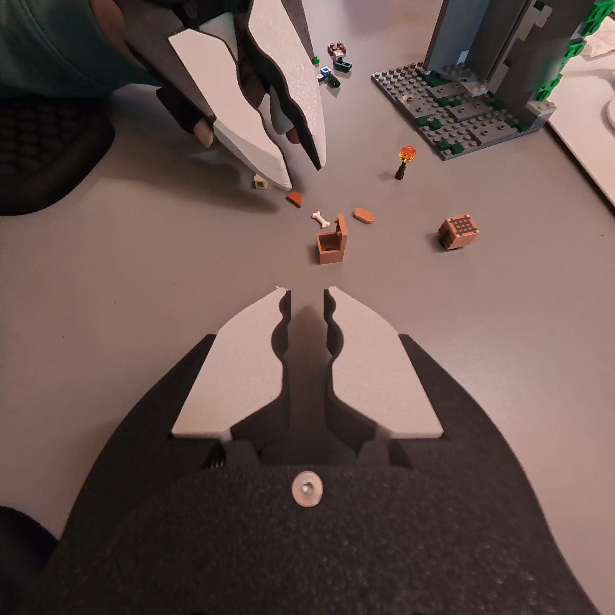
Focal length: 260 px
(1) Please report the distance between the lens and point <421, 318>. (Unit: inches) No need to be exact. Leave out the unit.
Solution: 6
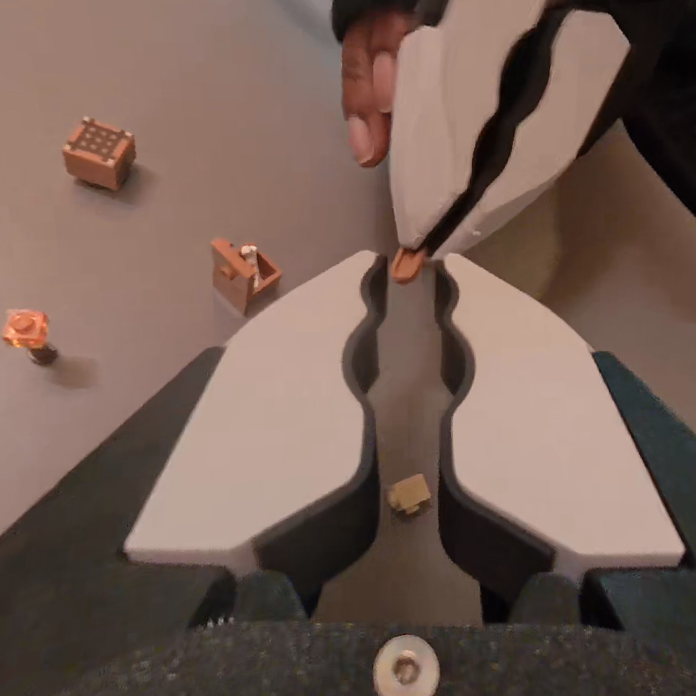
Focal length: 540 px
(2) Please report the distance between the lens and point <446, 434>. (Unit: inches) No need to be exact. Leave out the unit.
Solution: 3
